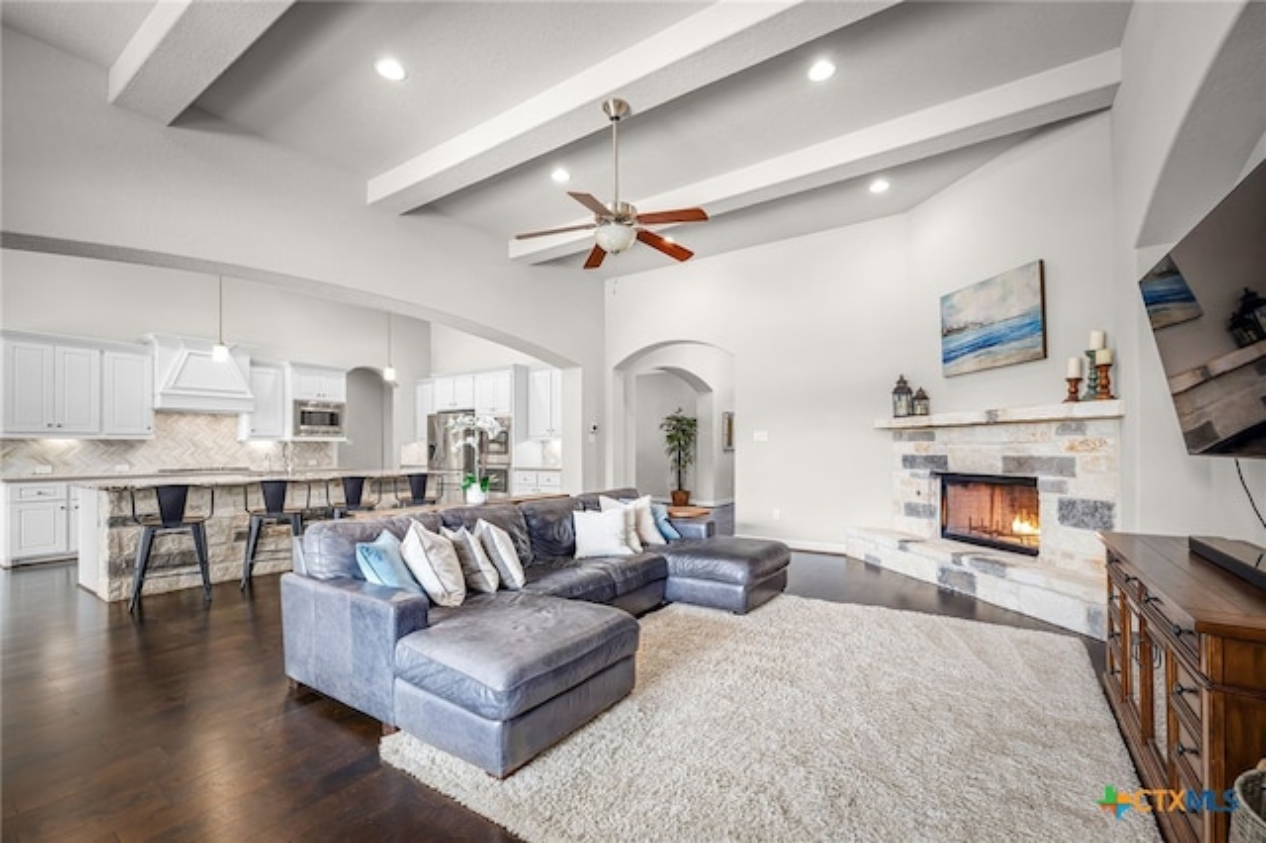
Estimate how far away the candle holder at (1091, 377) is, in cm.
389.5
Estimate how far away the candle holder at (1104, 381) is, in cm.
378.3
